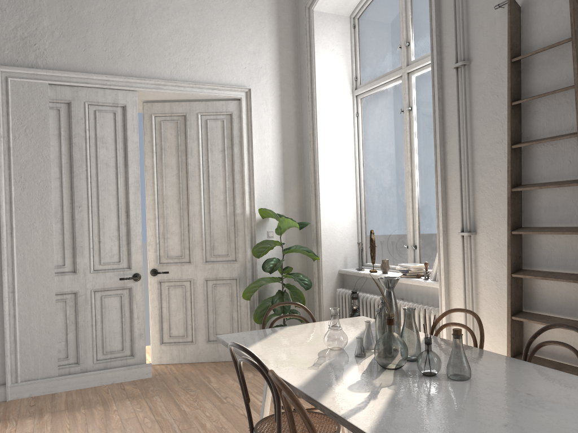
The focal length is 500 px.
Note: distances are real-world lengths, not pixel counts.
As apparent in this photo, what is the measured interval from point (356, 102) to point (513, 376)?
3.90m

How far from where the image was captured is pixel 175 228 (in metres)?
5.37

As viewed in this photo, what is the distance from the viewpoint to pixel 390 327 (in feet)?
7.62

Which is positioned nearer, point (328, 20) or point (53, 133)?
point (53, 133)

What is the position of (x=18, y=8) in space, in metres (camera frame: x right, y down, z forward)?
(-2.41, -1.90, 4.48)

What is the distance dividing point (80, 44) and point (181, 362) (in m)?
3.33

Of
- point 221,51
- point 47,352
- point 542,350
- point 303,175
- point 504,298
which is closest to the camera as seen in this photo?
point 542,350

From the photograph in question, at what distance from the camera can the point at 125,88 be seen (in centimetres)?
486

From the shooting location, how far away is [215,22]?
17.3 ft

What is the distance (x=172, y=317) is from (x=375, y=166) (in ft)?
8.84

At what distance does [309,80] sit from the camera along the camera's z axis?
5.41 metres

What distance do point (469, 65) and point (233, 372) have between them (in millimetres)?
3493

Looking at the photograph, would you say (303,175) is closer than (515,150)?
No

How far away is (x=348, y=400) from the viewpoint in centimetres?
194

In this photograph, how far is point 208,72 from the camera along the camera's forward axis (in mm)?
5214

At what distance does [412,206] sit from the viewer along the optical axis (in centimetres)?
472

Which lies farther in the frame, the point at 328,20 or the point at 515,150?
the point at 328,20

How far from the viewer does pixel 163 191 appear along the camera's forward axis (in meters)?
5.35

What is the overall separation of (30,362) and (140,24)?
3.34 metres

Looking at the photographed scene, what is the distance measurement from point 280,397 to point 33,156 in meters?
3.59

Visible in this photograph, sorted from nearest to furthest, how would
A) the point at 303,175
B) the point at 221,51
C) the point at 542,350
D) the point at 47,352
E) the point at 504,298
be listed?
the point at 542,350, the point at 504,298, the point at 47,352, the point at 221,51, the point at 303,175

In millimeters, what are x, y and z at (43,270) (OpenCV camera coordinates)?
(-2218, 454, 4527)

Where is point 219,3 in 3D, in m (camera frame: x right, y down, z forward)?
(-0.73, -2.30, 5.28)
